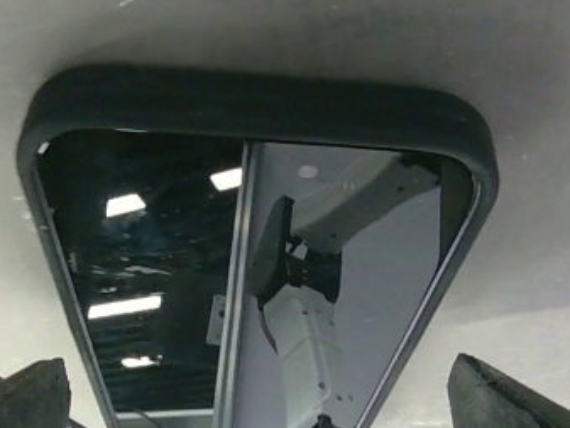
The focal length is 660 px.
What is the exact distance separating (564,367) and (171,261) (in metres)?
0.118

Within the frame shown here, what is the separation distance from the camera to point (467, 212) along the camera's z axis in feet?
0.365

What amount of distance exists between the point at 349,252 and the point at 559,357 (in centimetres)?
8.7

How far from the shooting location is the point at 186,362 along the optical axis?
0.509ft

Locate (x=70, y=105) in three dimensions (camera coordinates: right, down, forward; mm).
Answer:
(-31, -16, 96)

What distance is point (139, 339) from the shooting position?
0.146 m

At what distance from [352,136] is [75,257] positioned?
57mm

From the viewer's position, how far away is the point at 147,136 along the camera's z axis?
0.327ft

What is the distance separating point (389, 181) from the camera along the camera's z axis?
0.107 m

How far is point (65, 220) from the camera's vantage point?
0.368 ft

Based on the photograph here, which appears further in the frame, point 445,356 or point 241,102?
point 445,356

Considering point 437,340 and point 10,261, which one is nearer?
point 10,261

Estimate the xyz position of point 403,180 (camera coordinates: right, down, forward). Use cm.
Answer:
(1.9, -0.5, 10.7)

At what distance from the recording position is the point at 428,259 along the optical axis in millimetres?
123

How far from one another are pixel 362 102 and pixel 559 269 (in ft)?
0.227

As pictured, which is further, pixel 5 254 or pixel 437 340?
pixel 437 340

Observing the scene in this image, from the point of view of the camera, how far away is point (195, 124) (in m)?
0.098

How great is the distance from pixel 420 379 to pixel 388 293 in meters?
0.064

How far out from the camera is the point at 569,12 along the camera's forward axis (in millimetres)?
95

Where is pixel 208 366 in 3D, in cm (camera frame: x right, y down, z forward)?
(-1.8, 3.7, 15.7)

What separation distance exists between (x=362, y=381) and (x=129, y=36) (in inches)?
4.04

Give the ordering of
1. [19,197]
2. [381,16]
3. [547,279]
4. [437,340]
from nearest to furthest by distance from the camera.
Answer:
[381,16] < [19,197] < [547,279] < [437,340]

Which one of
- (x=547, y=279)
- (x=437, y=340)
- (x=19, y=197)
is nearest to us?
(x=19, y=197)
